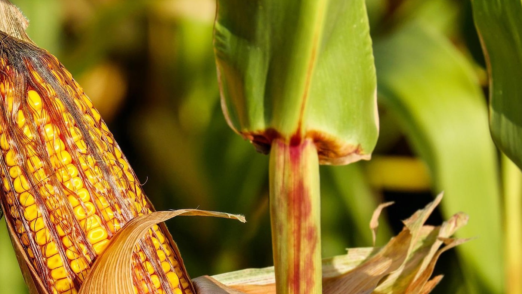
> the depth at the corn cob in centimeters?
43.4 cm
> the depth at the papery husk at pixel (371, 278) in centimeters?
46.0 cm
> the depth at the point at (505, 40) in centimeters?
44.6 cm
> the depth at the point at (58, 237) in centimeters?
43.2 cm
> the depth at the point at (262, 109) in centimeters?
37.9 cm
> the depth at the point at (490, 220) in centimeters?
65.8 cm
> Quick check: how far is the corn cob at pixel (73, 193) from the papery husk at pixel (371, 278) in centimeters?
15.3 cm
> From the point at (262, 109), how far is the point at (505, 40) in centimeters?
14.6 cm
